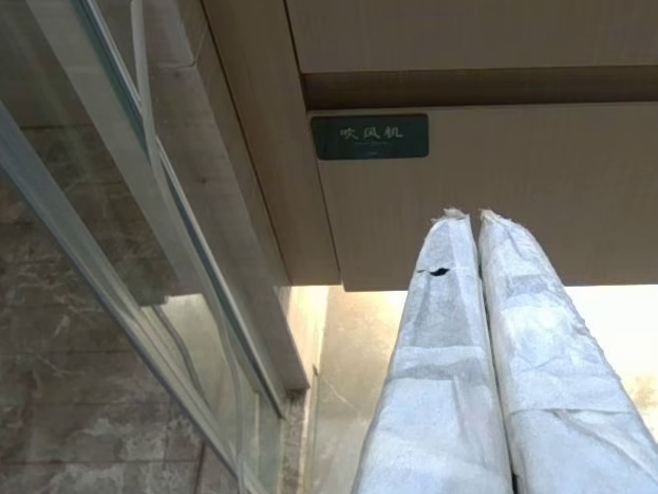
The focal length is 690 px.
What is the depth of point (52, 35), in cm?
35.1
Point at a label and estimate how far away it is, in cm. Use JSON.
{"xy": [370, 136], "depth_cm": 59.8}
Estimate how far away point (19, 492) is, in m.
0.822
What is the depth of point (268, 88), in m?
0.549
